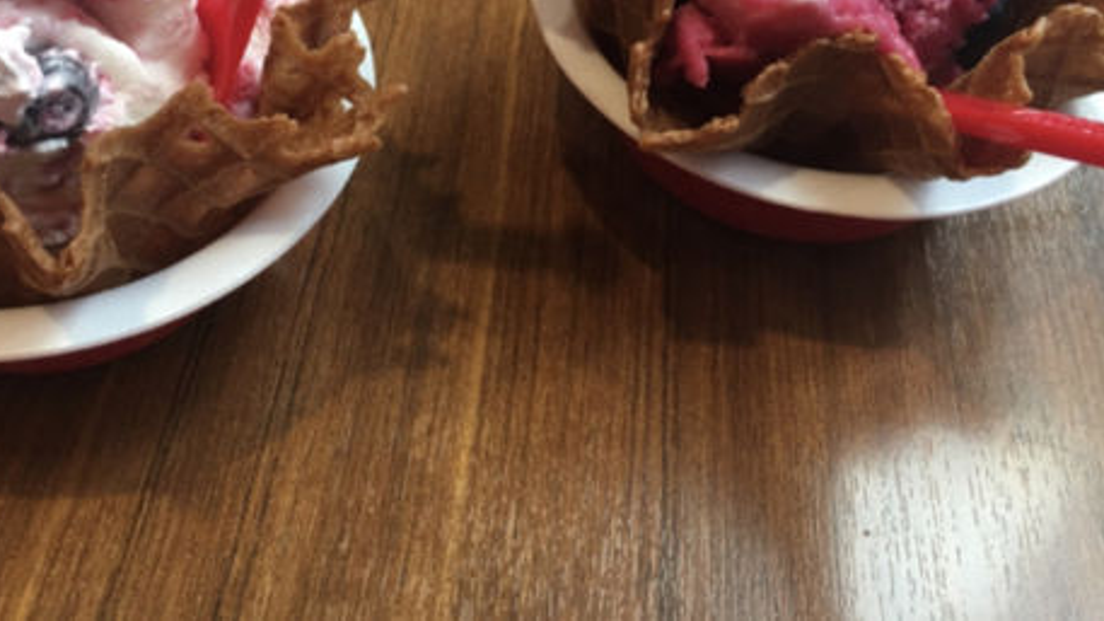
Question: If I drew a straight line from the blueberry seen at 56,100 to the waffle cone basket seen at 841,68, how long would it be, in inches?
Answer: 5.6

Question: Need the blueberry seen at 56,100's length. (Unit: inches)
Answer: 0.7

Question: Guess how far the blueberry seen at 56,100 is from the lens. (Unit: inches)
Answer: 12.0

